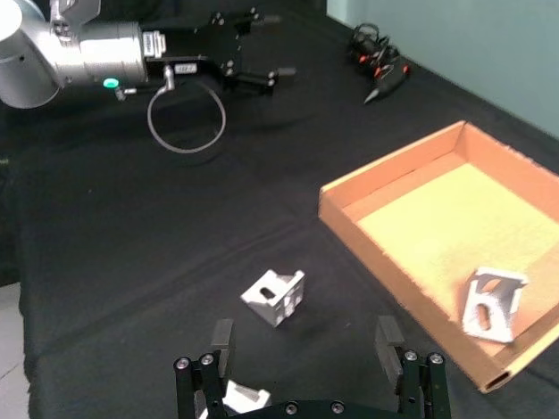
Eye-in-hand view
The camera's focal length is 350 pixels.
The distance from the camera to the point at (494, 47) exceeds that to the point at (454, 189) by 35 cm.
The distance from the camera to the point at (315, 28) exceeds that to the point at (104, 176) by 27 cm.
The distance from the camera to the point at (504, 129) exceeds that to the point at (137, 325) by 17 cm.
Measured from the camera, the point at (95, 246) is 34 cm away.
